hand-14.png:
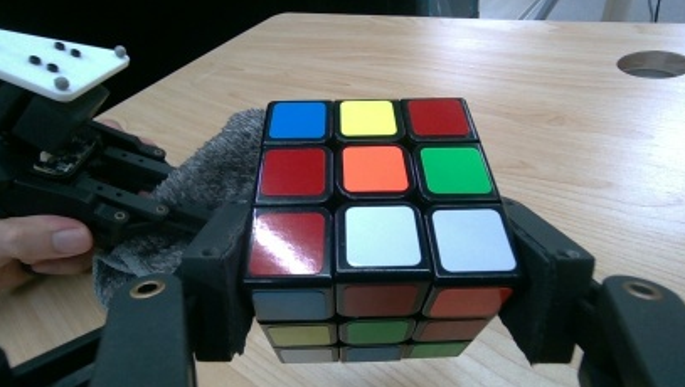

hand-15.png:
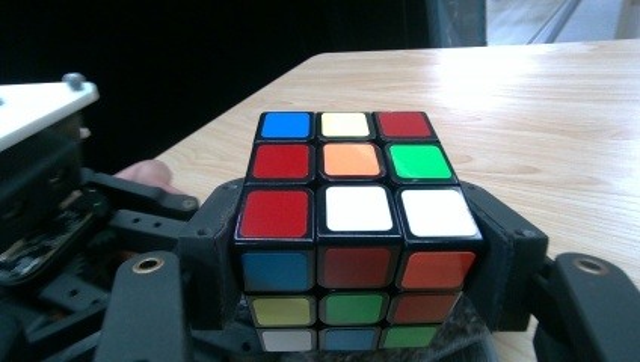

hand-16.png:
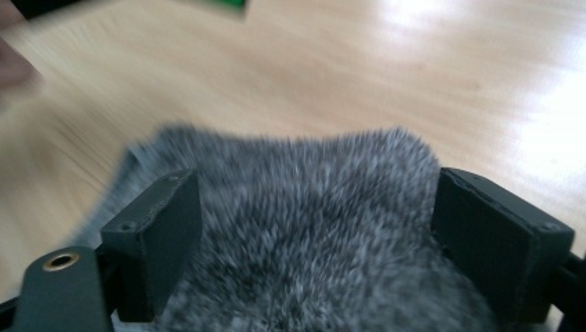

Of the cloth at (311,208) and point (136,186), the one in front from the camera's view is the cloth at (311,208).
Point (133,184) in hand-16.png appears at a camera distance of 170 mm.
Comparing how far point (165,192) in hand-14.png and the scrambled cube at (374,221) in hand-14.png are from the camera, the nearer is the scrambled cube at (374,221) in hand-14.png.
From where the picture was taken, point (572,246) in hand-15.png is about 192 mm away.
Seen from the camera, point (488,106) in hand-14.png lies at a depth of 313 mm.
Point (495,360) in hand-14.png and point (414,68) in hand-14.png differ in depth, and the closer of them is point (495,360) in hand-14.png.
